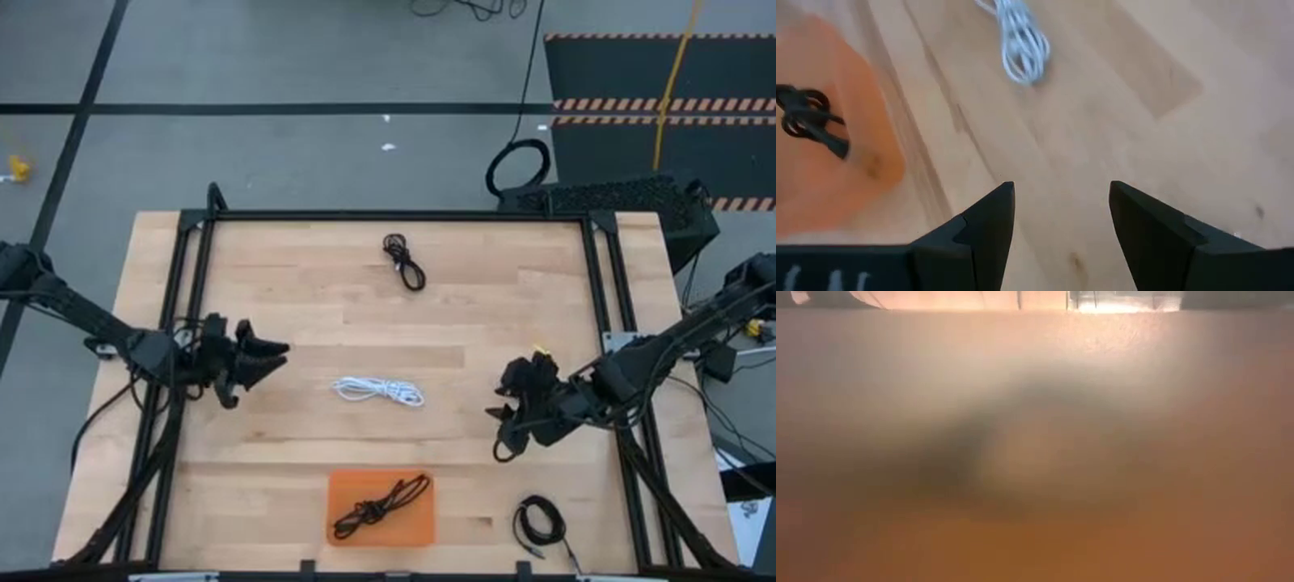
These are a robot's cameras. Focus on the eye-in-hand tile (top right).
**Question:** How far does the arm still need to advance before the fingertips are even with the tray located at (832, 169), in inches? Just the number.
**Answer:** 5.6

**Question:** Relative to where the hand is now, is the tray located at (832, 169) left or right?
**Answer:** left

